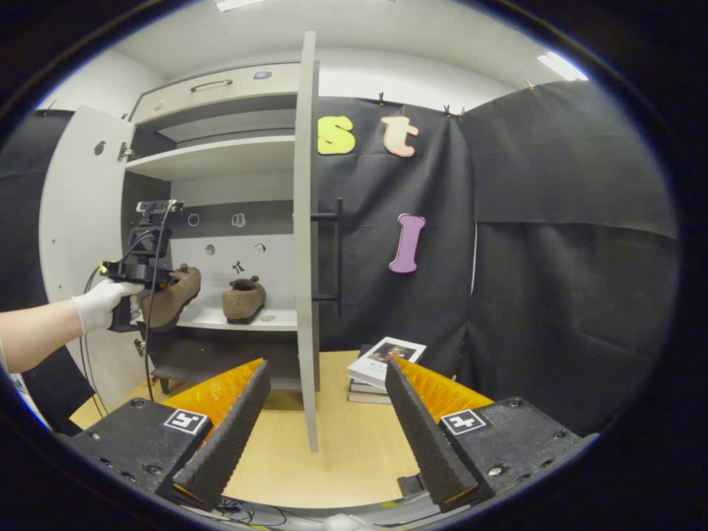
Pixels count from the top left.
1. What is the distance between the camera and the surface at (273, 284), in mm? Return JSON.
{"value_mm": 752}
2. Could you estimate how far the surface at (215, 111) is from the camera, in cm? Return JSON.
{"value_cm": 41.9}
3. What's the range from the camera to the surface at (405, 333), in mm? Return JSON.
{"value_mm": 1081}
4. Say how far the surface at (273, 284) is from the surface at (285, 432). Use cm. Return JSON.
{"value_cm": 52.9}
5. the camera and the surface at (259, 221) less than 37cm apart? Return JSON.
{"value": false}
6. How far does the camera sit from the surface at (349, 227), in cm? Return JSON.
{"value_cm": 99.4}
